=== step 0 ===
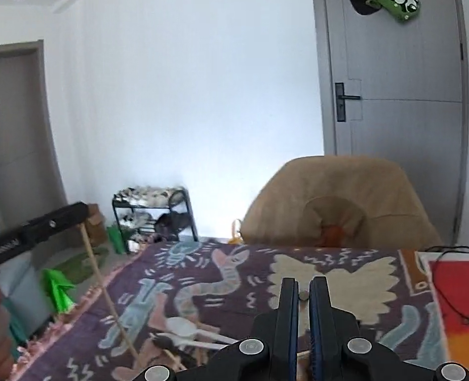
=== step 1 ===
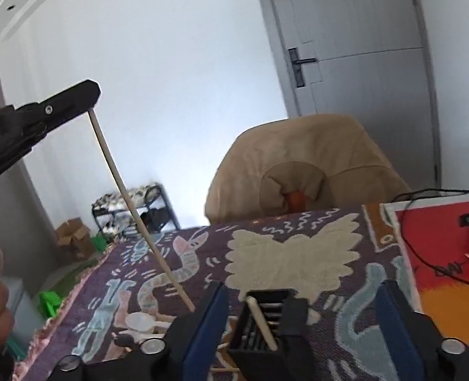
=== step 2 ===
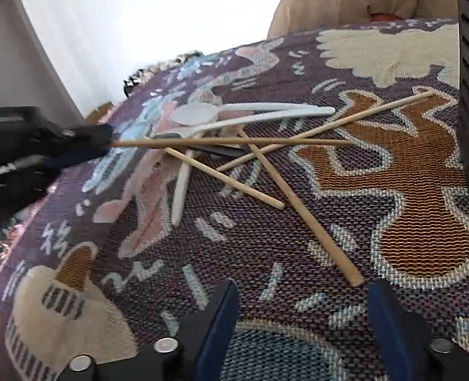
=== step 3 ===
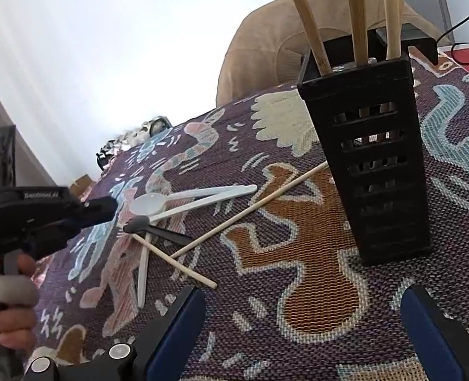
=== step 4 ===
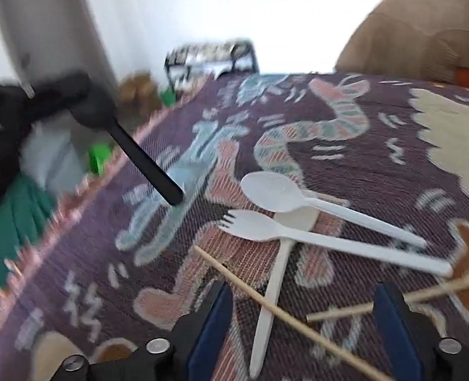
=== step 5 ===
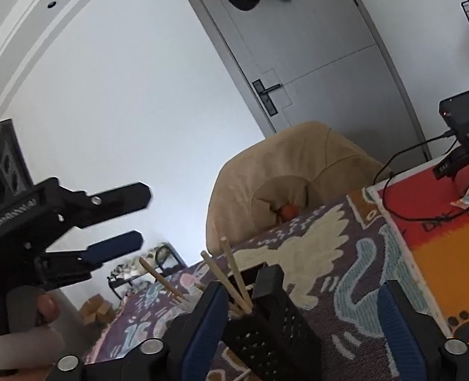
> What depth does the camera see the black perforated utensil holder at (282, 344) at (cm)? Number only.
22.9
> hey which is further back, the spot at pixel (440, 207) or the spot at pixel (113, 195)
spot at pixel (440, 207)
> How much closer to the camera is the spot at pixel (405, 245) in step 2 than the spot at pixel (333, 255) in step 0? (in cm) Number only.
49.3
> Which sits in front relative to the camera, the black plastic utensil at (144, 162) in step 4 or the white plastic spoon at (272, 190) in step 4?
black plastic utensil
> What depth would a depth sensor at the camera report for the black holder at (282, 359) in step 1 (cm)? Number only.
20.8
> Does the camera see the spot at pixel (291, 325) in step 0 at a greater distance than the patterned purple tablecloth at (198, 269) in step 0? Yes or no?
No
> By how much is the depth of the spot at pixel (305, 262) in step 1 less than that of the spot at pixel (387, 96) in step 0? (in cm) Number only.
103.9
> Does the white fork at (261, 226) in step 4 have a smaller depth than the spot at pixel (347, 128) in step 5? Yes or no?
Yes
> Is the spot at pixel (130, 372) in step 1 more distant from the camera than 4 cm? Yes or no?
Yes
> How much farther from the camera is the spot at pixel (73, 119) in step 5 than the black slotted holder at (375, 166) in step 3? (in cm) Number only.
191.9
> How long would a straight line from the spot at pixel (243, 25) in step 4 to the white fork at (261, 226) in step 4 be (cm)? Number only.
185.4
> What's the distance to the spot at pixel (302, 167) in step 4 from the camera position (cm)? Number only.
29.3
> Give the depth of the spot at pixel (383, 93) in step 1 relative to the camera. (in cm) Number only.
151.7
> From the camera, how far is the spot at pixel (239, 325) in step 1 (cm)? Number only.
24.5
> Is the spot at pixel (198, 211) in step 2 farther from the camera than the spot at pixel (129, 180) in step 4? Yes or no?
No
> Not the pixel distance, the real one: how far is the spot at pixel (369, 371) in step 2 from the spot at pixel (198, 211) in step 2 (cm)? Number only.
15.2
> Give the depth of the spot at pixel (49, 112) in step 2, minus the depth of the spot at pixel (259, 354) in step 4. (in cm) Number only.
214.8
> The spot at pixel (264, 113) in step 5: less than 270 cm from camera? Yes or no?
Yes
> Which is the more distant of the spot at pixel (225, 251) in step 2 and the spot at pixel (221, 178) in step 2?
spot at pixel (221, 178) in step 2
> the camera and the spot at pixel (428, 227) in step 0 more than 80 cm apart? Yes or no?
No
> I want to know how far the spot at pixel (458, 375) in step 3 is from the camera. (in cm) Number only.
5.1
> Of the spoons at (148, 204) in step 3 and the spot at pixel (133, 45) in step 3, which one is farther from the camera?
spot at pixel (133, 45) in step 3
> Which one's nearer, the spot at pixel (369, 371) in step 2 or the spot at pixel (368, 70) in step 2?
spot at pixel (369, 371) in step 2
